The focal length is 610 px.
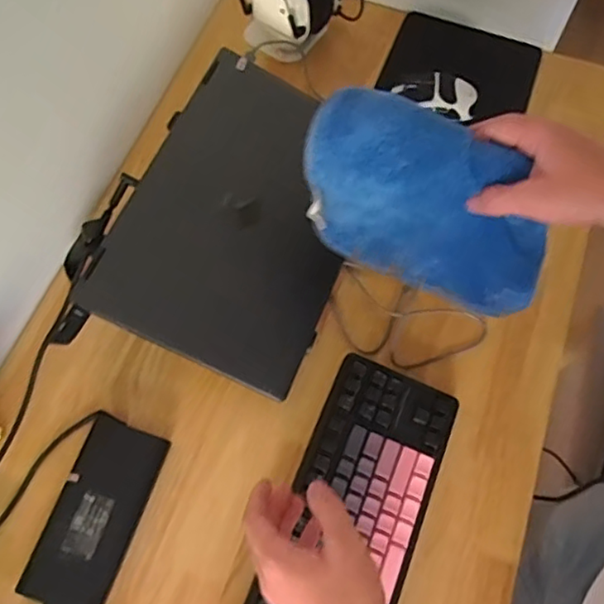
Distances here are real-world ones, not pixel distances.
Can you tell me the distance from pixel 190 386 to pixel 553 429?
0.61 meters

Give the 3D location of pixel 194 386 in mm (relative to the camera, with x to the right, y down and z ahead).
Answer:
(-120, 95, 685)

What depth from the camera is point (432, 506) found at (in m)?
0.64

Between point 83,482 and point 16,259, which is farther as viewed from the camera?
point 16,259

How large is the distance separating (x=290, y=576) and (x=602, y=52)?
203.9 centimetres

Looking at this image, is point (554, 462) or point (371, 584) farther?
point (554, 462)

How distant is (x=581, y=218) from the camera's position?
1.411 ft

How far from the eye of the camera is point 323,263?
72.7 cm

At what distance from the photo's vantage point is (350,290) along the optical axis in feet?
2.37

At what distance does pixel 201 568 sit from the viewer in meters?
0.62

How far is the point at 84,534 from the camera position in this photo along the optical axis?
60.9 cm

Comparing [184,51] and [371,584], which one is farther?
[184,51]

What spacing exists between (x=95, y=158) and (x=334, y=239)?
575 millimetres

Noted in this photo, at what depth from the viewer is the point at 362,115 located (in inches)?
19.33

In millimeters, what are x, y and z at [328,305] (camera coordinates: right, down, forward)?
(31, 4, 725)

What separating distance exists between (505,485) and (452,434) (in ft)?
0.24

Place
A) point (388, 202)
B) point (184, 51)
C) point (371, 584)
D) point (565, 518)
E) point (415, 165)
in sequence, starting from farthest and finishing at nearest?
point (184, 51) > point (565, 518) > point (388, 202) > point (415, 165) > point (371, 584)

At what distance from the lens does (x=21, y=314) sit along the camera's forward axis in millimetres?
1043

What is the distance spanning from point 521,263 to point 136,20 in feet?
2.26

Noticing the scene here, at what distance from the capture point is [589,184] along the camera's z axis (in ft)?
1.37

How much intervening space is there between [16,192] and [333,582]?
848 millimetres

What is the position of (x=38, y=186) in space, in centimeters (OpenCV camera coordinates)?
(-42.7, -18.7, 99.6)

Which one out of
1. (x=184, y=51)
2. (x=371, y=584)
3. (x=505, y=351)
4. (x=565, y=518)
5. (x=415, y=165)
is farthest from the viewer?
(x=184, y=51)
